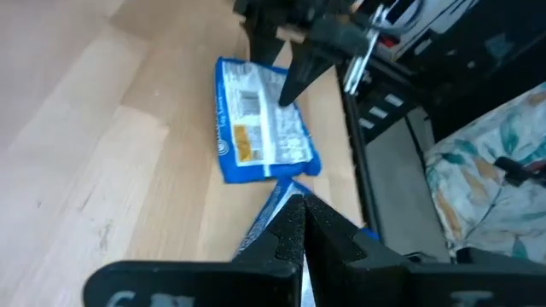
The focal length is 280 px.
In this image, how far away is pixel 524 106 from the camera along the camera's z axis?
1.883 meters

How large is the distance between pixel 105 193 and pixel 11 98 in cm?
10.2

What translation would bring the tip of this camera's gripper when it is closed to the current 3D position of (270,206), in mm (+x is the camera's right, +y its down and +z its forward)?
(-14, 28, 147)

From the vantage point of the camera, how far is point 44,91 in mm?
221

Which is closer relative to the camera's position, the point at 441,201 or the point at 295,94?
the point at 295,94

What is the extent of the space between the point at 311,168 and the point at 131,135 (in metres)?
0.188

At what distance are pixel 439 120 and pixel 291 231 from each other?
309.0 cm

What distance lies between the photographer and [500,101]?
212.0 cm

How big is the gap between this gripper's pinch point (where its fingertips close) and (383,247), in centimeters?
4.7

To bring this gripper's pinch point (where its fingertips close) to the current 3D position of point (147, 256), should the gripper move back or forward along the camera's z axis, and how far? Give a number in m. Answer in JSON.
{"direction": "forward", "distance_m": 0.086}

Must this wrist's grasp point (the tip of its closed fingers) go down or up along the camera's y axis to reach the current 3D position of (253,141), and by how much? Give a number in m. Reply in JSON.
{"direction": "up", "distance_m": 0.034}

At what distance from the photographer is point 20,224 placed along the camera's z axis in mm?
170

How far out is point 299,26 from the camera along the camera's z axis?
0.948ft

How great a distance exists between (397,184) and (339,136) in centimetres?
180.2

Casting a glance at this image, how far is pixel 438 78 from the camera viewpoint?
1.985 feet

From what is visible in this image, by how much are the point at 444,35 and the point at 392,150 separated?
4.654 ft

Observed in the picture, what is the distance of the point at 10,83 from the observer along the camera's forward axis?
8.35 inches

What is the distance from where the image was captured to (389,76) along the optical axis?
57.9 cm

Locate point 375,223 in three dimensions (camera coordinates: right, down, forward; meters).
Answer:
(0.120, 0.081, 0.331)

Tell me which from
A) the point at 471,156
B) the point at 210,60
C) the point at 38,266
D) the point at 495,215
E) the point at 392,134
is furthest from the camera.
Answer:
the point at 392,134

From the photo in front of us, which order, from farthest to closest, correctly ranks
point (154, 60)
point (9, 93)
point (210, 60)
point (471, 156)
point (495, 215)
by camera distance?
point (471, 156)
point (495, 215)
point (210, 60)
point (154, 60)
point (9, 93)

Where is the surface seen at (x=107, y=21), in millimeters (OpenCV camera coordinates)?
(-181, -145, 295)

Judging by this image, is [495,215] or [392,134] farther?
[392,134]

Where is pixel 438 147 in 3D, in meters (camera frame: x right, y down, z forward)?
(1.391, -0.071, 2.348)

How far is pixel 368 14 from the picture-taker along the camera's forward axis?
1.576 feet

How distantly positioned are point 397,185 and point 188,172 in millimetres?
1999

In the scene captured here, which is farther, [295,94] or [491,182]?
[491,182]
